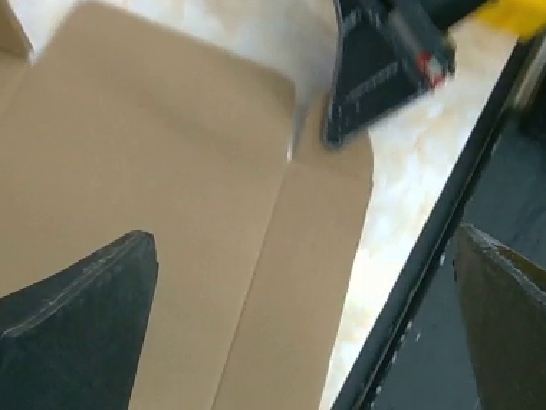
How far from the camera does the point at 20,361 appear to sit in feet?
0.27

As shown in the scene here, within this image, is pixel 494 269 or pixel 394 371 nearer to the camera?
pixel 494 269

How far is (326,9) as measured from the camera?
42.3cm

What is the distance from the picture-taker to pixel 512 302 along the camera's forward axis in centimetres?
10.6

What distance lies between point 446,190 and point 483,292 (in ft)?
0.96

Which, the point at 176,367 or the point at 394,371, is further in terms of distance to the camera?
the point at 394,371

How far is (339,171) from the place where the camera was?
388 millimetres

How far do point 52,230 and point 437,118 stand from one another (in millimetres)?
279

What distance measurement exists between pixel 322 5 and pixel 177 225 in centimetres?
20.5

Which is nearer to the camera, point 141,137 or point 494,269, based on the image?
point 494,269

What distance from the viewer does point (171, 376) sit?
1.088 ft

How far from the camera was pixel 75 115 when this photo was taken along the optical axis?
1.179 ft

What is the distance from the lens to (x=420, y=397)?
0.36 meters

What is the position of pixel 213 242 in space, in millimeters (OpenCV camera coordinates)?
(-37, 23, 357)

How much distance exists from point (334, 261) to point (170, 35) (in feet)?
0.63

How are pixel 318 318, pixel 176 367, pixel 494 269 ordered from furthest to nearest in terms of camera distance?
pixel 318 318 → pixel 176 367 → pixel 494 269

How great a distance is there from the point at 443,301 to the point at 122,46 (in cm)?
27.7

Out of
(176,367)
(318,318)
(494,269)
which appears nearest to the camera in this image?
(494,269)

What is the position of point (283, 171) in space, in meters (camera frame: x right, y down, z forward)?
(0.007, -0.023, 0.379)

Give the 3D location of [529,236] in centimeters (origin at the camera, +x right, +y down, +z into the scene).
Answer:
(18.8, 2.3, 40.3)

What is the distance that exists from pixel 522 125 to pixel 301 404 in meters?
0.27

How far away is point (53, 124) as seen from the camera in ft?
1.17

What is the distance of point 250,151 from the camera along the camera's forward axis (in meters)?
0.38
